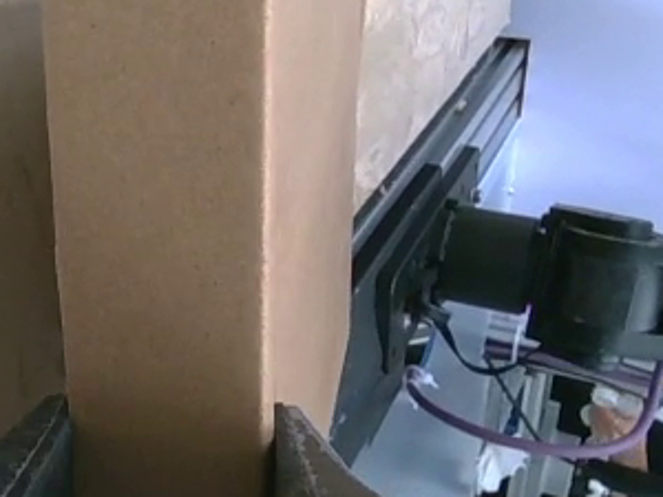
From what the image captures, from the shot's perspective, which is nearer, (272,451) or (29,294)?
(272,451)

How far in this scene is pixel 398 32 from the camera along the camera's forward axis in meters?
0.443

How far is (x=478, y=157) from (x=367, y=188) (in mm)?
225

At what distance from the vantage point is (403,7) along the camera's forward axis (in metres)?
0.443

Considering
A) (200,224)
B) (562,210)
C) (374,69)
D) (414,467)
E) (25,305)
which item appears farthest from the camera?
(414,467)

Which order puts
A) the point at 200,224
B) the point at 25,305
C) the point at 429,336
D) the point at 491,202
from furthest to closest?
the point at 491,202
the point at 429,336
the point at 25,305
the point at 200,224

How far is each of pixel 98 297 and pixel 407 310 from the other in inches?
16.78

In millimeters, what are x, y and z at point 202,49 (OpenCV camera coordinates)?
(-16, -25, 107)

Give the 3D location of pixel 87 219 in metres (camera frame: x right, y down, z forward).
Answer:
(-0.033, -0.004, 0.115)

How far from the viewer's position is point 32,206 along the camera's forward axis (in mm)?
196

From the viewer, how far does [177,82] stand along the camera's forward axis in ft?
0.356

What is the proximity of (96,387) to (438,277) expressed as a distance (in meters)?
0.446

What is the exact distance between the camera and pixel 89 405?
123mm

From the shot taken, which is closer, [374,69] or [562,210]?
[374,69]

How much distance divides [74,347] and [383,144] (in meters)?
0.349

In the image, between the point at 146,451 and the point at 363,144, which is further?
the point at 363,144

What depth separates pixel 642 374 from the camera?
527 millimetres

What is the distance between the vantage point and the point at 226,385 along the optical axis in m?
0.121

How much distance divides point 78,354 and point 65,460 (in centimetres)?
1.5

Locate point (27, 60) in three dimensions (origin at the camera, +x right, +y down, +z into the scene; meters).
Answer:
(-0.067, -0.042, 0.185)

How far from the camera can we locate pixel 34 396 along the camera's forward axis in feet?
0.689

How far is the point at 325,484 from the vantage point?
10.0 centimetres

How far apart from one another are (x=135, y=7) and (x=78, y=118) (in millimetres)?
16
